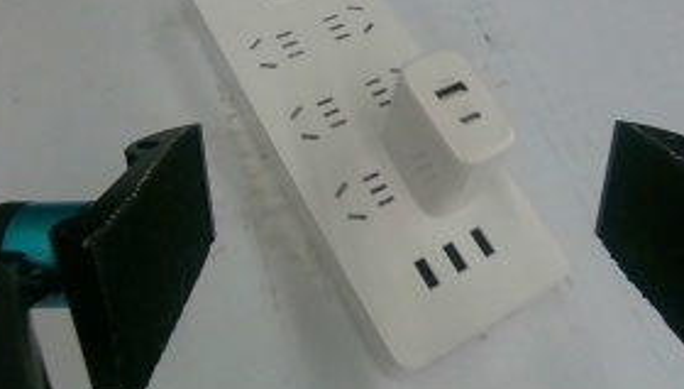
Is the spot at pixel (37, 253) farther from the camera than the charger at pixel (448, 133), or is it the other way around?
The charger at pixel (448, 133)
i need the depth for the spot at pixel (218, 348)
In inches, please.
8.7in
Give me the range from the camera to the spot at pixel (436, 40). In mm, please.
298mm
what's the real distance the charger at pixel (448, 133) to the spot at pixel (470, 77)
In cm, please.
2.6cm
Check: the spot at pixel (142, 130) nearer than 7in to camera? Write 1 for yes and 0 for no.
0
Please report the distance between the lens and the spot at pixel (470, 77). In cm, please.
19.2cm
